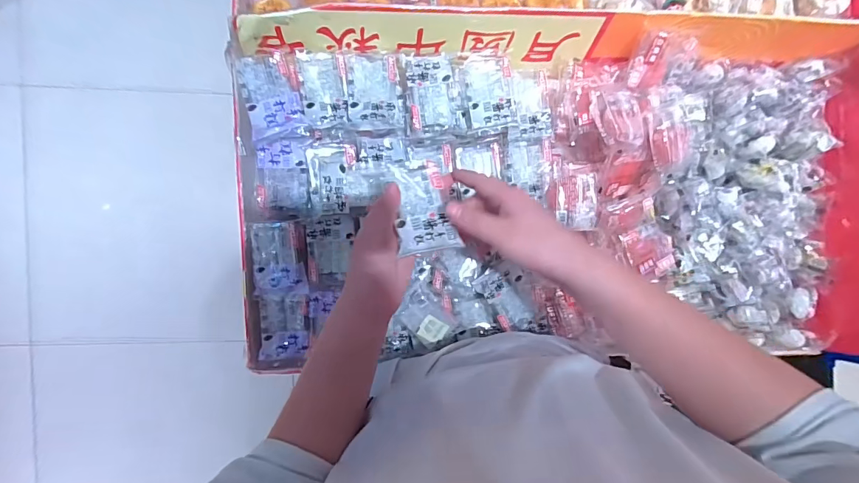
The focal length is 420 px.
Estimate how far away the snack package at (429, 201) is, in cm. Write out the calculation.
Edge pixels: (416, 160), (431, 251)
Actual size ≈ 9.5 cm
Apparent size = √((431 − 416)² + (251 − 160)²) = 92 px
Distance = focal length × actual size ÷ apparent size = 420 × 9.5 ÷ 92 = 43.4 cm
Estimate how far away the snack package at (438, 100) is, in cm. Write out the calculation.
Edge pixels: (428, 56), (436, 136)
Actual size ≈ 10.2 cm
Apparent size = √((436 − 428)² + (136 − 56)²) = 80 px
Distance = focal length × actual size ÷ apparent size = 420 × 10.2 ÷ 80 = 53.5 cm
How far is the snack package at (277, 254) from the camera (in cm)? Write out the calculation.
Edge pixels: (277, 222), (277, 295)
Actual size ≈ 9.4 cm
Apparent size = 295 − 222 = 73 px
Distance = focal length × actual size ÷ apparent size = 420 × 9.4 ÷ 73 = 54.1 cm
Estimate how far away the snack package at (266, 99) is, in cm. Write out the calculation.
Edge pixels: (256, 56), (278, 136)
Actual size ≈ 10.0 cm
Apparent size = √((278 − 256)² + (136 − 56)²) = 83 px
Distance = focal length × actual size ÷ apparent size = 420 × 10.0 ÷ 83 = 50.6 cm
